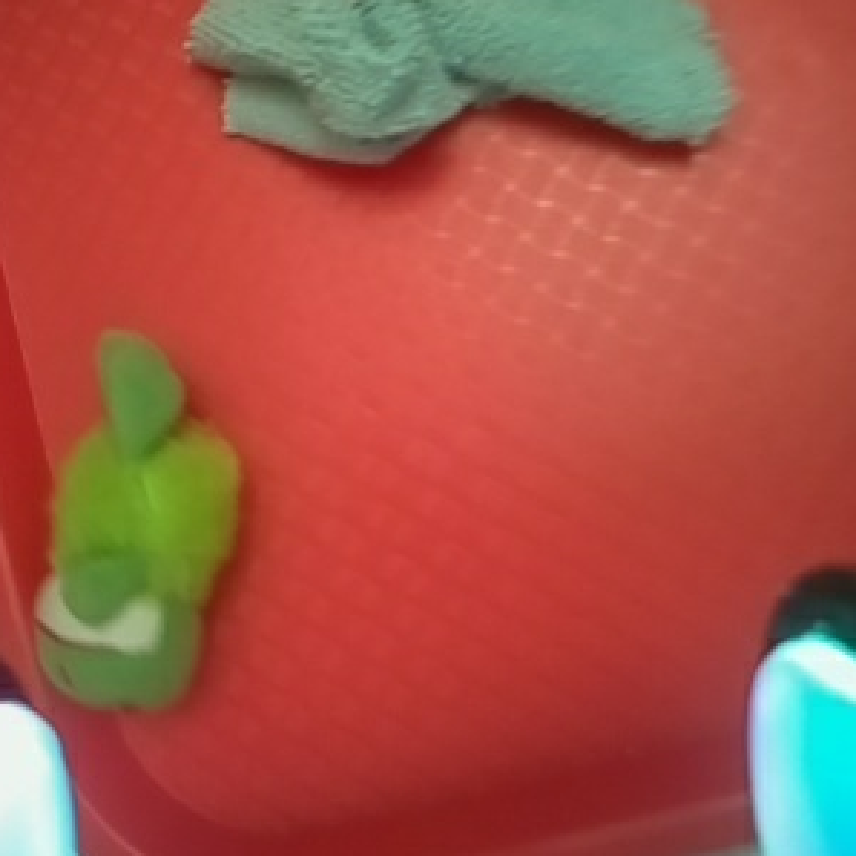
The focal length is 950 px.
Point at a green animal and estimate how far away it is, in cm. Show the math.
Pixel: (139, 529)
Opposite edges: (54, 502), (232, 558)
Size in pixels = sqrt((232 - 54)^2 + (558 - 502)^2) = 187 px
Real size ≈ 3.6 cm
Distance from the camera = focal length * real size / size in pixels = 950 * 3.6 / 187 = 18.3 cm
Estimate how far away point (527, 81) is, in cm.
18.6
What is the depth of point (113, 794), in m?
0.20
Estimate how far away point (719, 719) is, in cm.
19.3
